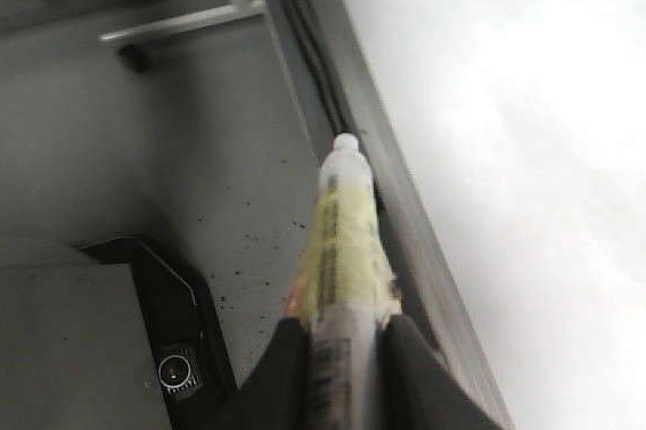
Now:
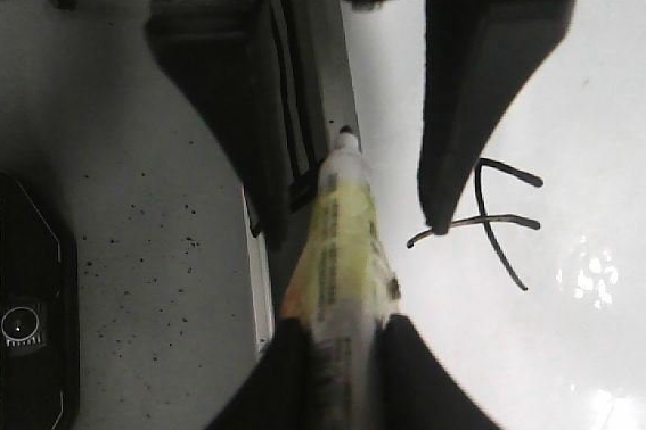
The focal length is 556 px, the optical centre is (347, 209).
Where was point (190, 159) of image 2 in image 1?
[287, 177]
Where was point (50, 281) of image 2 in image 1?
[192, 325]
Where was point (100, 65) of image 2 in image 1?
[185, 113]
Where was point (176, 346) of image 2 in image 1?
hidden
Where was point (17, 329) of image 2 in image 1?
[173, 376]
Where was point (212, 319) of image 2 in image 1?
hidden
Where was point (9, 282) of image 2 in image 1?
[157, 335]
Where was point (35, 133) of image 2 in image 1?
[148, 193]
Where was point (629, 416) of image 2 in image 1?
out of view
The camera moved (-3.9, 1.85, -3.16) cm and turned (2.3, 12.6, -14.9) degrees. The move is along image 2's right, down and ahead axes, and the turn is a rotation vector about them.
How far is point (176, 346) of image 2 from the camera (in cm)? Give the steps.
Same point in image 1: hidden, so can't triangulate
Depth ~ 104.3 cm
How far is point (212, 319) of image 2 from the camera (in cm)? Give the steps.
Same point in image 1: hidden, so can't triangulate
Depth ~ 107.6 cm
